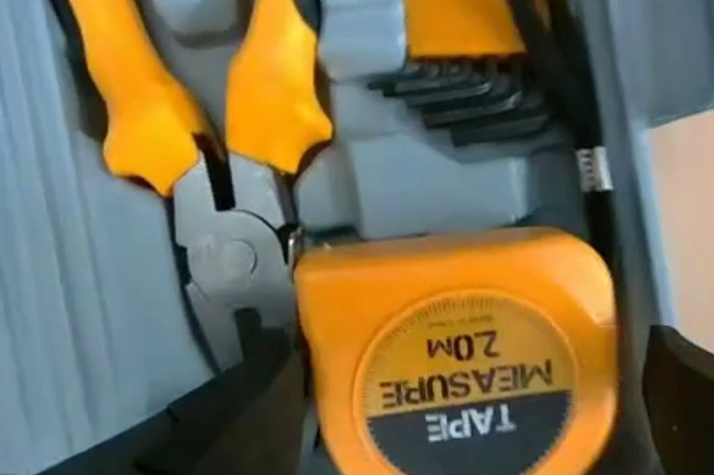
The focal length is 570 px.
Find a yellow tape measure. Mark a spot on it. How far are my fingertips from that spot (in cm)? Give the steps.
Where the fingertips would meet: pixel (484, 360), depth ~ 10.9 cm
Yellow tape measure: pixel (461, 377), depth ~ 10.0 cm
Forward = object depth - fingertip depth = 10.0 - 10.9 = -0.9 cm
Right of the fingertips ~ -0.5 cm
Down from the fingertips ~ 0.1 cm
Distance = sqrt(forward**2 + right**2 + down**2) = sqrt((-0.9)**2 + (-0.5)**2 + 0.1**2) = 1.0 cm
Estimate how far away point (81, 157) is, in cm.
11.2
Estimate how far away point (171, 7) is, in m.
0.116
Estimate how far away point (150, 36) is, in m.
0.117
